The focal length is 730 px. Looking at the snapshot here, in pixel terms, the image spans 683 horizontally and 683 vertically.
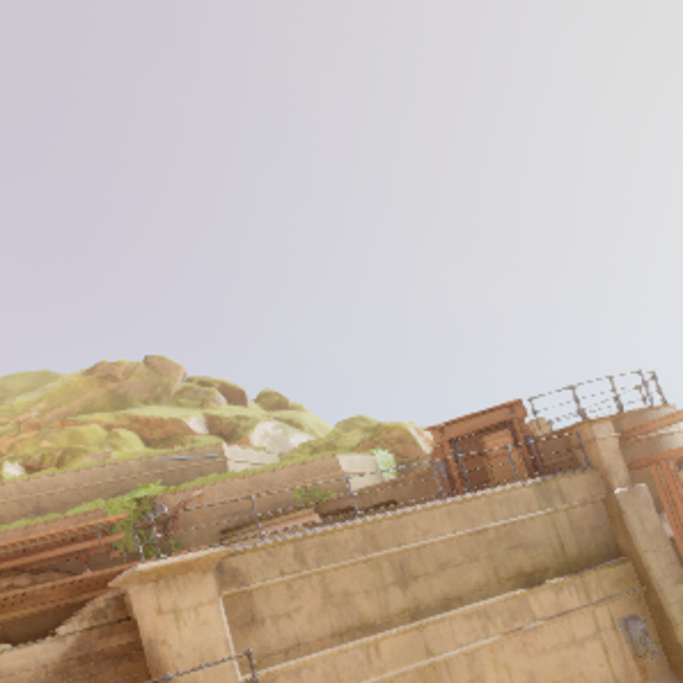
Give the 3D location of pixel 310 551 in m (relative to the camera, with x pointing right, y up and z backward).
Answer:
(-0.58, -3.90, -13.09)

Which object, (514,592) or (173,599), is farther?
(514,592)

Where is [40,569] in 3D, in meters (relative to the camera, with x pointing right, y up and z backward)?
(-8.08, -6.13, -17.96)

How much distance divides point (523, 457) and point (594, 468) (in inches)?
61.4

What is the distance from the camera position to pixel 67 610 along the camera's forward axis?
1544 centimetres

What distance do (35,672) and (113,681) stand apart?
4.64 feet

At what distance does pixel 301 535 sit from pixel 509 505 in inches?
203

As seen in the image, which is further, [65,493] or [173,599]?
[65,493]

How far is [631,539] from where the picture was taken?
1695cm

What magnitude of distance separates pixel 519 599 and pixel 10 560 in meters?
12.4

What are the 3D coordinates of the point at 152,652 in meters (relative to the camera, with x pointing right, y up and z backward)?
(-3.01, -5.01, -10.81)

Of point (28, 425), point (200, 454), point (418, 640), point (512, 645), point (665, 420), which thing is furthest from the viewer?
point (28, 425)

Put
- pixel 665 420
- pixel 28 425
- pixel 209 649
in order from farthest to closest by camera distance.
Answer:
1. pixel 28 425
2. pixel 665 420
3. pixel 209 649

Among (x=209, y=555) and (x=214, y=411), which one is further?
(x=214, y=411)

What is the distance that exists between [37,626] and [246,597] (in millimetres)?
6414

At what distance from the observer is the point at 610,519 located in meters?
17.3

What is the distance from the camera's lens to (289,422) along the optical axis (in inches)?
1336

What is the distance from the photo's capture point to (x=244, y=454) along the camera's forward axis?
24404 millimetres

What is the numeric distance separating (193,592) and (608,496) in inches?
411

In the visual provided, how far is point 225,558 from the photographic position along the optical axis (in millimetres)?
12151

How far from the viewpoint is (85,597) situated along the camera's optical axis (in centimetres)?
1536

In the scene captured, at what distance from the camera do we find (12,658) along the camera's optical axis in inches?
442
